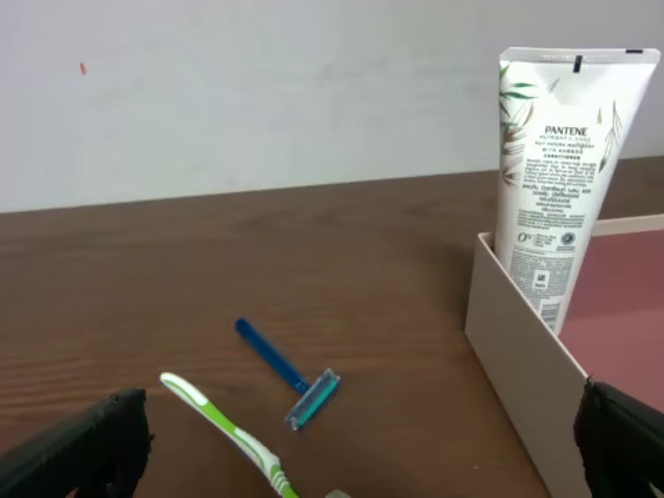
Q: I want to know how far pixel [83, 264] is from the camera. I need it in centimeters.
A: Approx. 47 centimeters
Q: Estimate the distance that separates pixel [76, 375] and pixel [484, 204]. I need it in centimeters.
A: Approx. 46 centimeters
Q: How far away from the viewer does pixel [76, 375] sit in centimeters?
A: Approx. 34 centimeters
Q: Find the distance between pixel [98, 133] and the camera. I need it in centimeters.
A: Approx. 55 centimeters
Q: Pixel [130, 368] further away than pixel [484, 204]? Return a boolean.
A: False
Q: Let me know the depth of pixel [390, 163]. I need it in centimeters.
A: Approx. 62 centimeters
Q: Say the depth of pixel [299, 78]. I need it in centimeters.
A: Approx. 54 centimeters
